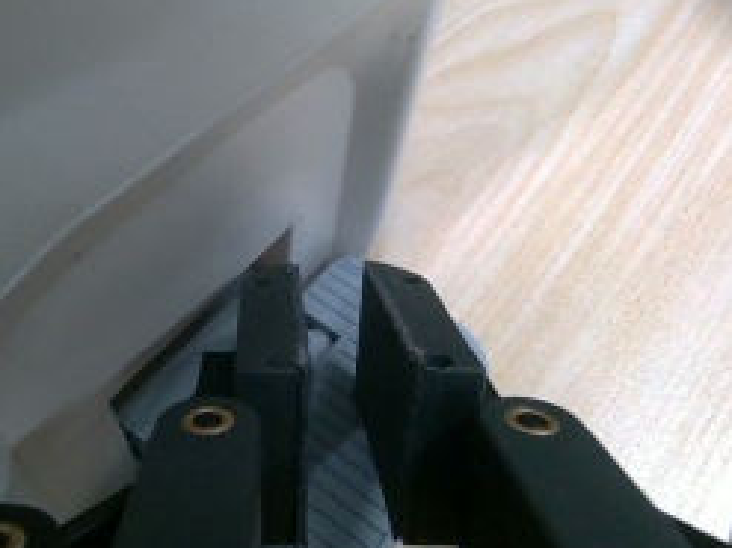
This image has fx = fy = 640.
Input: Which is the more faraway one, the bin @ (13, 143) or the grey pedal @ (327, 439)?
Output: the grey pedal
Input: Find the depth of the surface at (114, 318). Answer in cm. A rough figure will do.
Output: 7 cm
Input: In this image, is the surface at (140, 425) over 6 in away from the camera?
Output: no
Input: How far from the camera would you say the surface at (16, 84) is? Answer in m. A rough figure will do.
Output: 0.05 m
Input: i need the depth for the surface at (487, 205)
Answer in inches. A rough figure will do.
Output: 6 in
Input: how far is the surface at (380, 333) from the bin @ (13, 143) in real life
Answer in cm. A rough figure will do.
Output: 5 cm
